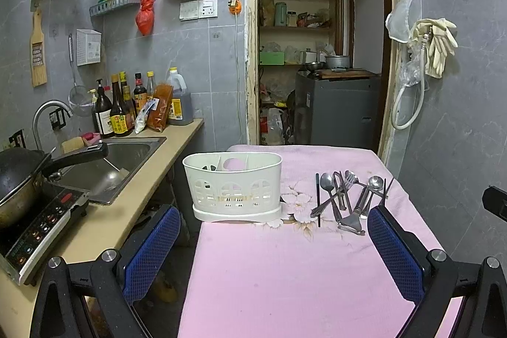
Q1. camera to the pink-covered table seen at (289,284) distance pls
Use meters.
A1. 0.306 m.

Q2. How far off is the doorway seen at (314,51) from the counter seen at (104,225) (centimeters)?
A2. 223.6 cm.

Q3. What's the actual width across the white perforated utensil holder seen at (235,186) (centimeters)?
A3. 12.5 cm.

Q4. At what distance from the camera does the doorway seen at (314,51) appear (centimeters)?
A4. 215.2 cm.

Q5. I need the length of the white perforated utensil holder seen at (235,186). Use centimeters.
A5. 17.5 cm.

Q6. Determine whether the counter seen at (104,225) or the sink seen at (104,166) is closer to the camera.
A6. The counter.

